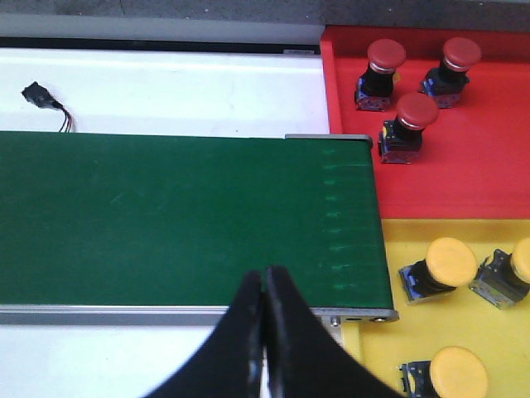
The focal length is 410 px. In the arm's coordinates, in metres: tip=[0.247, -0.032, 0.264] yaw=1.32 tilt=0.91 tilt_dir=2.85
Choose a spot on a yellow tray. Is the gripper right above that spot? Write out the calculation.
Yellow tray: pixel (462, 319)
Spot straight below the gripper: (259, 381)
Gap right in the picture ≈ 0.179 m
Gap up in the picture ≈ 0.055 m
Picture right, in the arm's axes = (cos(yaw), sin(yaw)) = (cos(1.32), sin(1.32)) = (0.248, 0.969)
Picture up, in the arm's axes = (-sin(yaw), cos(yaw)) = (-0.969, 0.248)
Move = gap right · picture right + gap up · picture up = 0.179 · (0.248, 0.969) + 0.055 · (-0.969, 0.248) = (-0.009, 0.187) m
Goal = tip + move = (0.247, -0.032) + (-0.009, 0.187) = (0.238, 0.155) m
Distance to move = √((-0.009)² + 0.187²) = 0.187 m
Lined up (within 0.02 m)? 0.187 ≥ 0.02, so no
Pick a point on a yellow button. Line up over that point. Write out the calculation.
Yellow button: pixel (459, 376)
Spot straight below the gripper: (259, 381)
Gap right in the picture ≈ 0.130 m
Gap up in the picture ≈ 0.001 m
Picture right, in the arm's axes = (cos(yaw), sin(yaw)) = (cos(1.32), sin(1.32)) = (0.248, 0.969)
Picture up, in the arm's axes = (-sin(yaw), cos(yaw)) = (-0.969, 0.248)
Move = gap right · picture right + gap up · picture up = 0.130 · (0.248, 0.969) + 0.001 · (-0.969, 0.248) = (0.031, 0.126) m
Goal = tip + move = (0.247, -0.032) + (0.031, 0.126) = (0.278, 0.094) m
Distance to move = √(0.031² + 0.126²) = 0.130 m
Already lined up (within 0.02 m)? 0.130 ≥ 0.02, so no
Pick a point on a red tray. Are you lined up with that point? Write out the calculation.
Red tray: pixel (469, 173)
Spot straight below the gripper: (259, 381)
Gap right in the picture ≈ 0.223 m
Gap up in the picture ≈ 0.203 m
Picture right, in the arm's axes = (cos(yaw), sin(yaw)) = (cos(1.32), sin(1.32)) = (0.248, 0.969)
Picture up, in the arm's axes = (-sin(yaw), cos(yaw)) = (-0.969, 0.248)
Move = gap right · picture right + gap up · picture up = 0.223 · (0.248, 0.969) + 0.203 · (-0.969, 0.248) = (-0.141, 0.266) m
Goal = tip + move = (0.247, -0.032) + (-0.141, 0.266) = (0.106, 0.234) m
Distance to move = √((-0.141)² + 0.266²) = 0.301 m
Lined up (within 0.02 m)? 0.301 ≥ 0.02, so no
